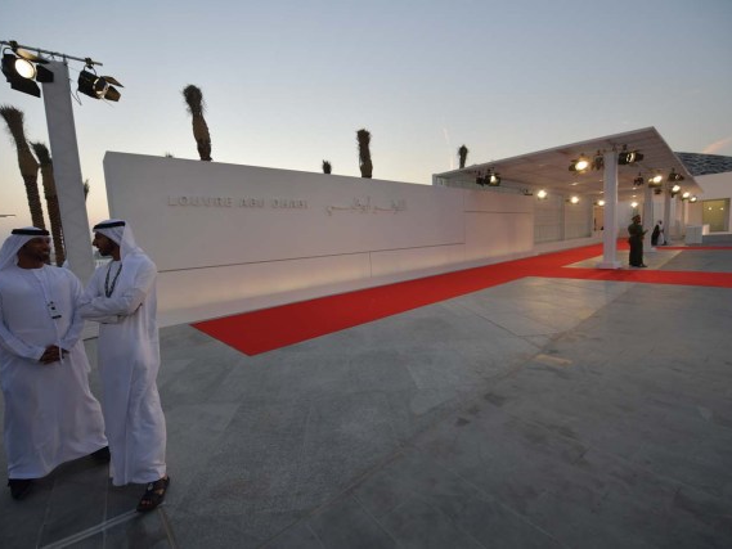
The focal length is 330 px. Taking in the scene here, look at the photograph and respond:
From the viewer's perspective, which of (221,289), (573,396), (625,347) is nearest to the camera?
(573,396)

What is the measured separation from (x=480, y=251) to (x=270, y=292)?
371 inches

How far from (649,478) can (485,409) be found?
1071 millimetres

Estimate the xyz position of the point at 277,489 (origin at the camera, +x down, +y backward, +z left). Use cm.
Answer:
(135, -203, 56)

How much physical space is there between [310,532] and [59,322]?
2178mm

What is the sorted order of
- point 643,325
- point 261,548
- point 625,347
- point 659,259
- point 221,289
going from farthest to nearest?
point 659,259 → point 221,289 → point 643,325 → point 625,347 → point 261,548

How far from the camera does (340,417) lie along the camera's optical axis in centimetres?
286

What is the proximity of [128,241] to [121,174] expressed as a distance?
4462 millimetres

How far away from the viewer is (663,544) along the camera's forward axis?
162 centimetres

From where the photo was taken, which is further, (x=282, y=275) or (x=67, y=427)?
(x=282, y=275)

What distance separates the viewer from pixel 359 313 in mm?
6589

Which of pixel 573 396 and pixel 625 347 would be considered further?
pixel 625 347

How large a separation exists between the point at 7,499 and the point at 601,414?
14.1 feet

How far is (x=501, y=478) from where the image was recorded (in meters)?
2.06

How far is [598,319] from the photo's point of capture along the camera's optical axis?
214 inches

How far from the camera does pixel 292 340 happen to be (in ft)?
16.5

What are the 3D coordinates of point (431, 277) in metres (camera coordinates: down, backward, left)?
(0.09, -11.17, -2.18)

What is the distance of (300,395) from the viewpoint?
3273mm

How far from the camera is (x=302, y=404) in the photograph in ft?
10.1

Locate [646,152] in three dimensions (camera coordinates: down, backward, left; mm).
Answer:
(-3784, -10563, -8656)

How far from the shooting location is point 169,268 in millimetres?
6023

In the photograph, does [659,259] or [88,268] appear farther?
[659,259]

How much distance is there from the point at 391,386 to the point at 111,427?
7.71 ft
